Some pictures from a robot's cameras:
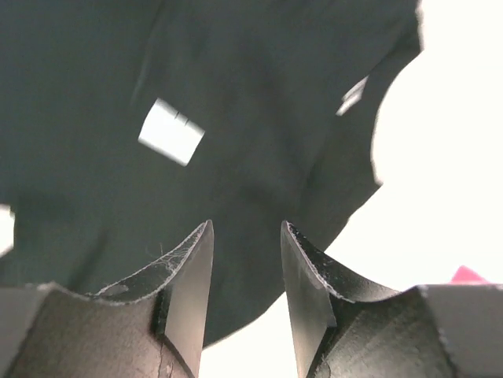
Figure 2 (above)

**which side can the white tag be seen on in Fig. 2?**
left

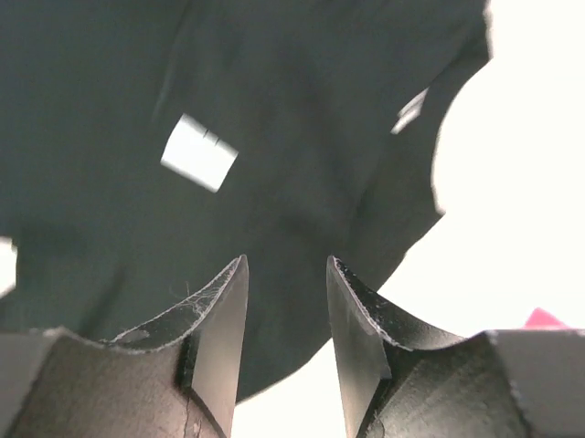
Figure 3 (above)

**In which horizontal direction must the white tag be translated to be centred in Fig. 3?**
right

